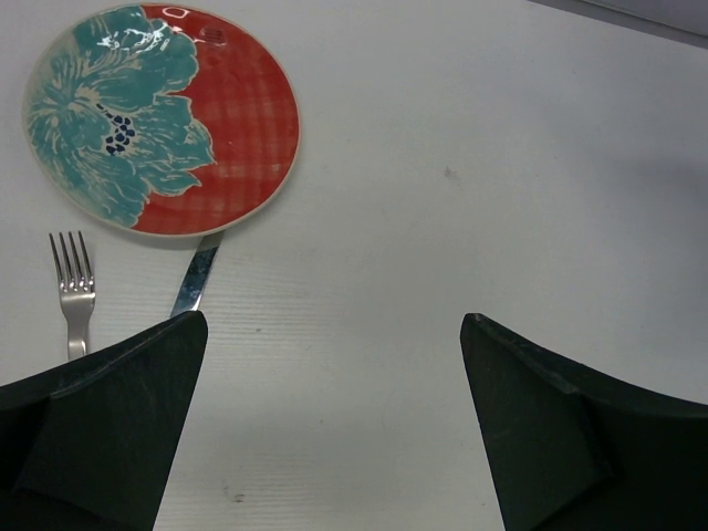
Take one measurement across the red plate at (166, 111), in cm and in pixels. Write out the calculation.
True size ≈ 21.4 cm
Edge pixels: (25, 120), (298, 120)
Apparent size = 298 − 25 = 273 px
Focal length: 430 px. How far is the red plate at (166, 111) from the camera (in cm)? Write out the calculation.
Distance from the camera = focal length × true size ÷ apparent size = 430 × 21.4 ÷ 273 = 33.7 cm
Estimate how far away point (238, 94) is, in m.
0.391
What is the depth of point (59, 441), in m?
0.075
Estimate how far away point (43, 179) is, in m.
0.345
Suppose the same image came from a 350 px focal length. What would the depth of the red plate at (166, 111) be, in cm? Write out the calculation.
Distance from the camera = focal length × true size ÷ apparent size = 350 × 21.4 ÷ 273 = 27.4 cm
